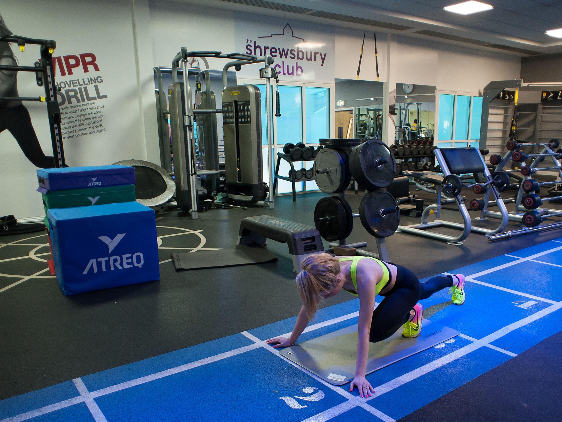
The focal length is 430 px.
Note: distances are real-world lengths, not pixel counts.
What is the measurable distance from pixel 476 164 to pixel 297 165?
13.8 feet

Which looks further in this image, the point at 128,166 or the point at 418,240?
the point at 418,240

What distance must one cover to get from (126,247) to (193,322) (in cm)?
101

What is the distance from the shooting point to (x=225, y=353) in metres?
2.34

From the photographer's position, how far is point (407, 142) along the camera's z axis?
9.99m

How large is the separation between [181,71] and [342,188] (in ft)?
15.0

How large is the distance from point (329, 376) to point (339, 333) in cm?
49

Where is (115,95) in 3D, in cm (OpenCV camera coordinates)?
(-243, -170, 644)

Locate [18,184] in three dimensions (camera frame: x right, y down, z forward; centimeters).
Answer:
(-353, -36, 591)

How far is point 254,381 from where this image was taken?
2.06m

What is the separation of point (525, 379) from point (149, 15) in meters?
6.69

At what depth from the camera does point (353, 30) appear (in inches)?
341

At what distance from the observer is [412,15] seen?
310 inches

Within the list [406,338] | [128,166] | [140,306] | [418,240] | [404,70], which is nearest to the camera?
[406,338]

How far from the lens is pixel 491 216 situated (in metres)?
5.95

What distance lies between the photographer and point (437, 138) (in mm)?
10483

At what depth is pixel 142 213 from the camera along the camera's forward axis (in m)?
3.40

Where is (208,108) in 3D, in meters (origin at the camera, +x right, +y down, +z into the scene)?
(-1.14, -1.64, 6.92)

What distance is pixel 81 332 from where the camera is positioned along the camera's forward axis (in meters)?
2.66

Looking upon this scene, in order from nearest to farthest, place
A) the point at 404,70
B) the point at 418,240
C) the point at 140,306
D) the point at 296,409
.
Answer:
the point at 296,409, the point at 140,306, the point at 418,240, the point at 404,70

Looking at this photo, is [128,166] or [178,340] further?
[128,166]

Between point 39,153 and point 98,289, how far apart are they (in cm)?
350

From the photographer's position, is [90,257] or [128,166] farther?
[128,166]
